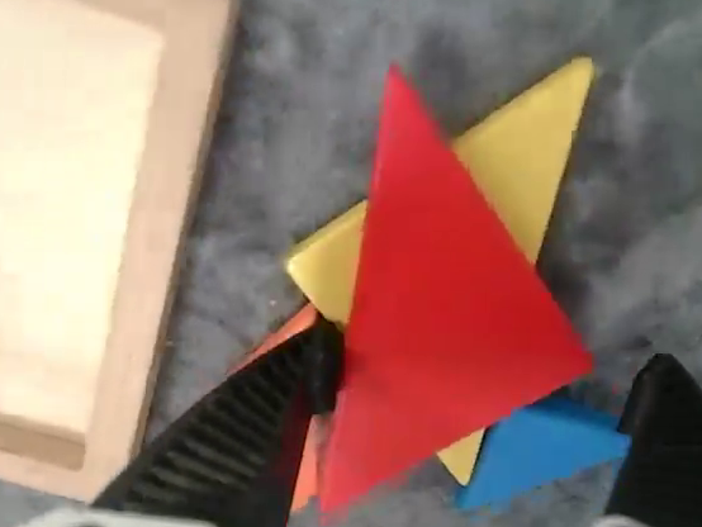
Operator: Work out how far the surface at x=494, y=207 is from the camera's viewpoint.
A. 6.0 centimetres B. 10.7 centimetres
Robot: B. 10.7 centimetres
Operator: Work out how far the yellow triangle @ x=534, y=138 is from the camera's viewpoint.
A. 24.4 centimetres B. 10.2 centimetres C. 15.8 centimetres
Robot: B. 10.2 centimetres
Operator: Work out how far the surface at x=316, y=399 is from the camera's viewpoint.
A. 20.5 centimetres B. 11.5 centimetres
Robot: B. 11.5 centimetres
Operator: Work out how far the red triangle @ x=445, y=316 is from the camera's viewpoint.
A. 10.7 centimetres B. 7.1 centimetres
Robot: A. 10.7 centimetres
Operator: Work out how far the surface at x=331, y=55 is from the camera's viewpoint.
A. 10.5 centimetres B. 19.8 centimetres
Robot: A. 10.5 centimetres
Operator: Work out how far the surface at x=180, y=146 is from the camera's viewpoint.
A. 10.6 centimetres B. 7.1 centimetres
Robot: A. 10.6 centimetres
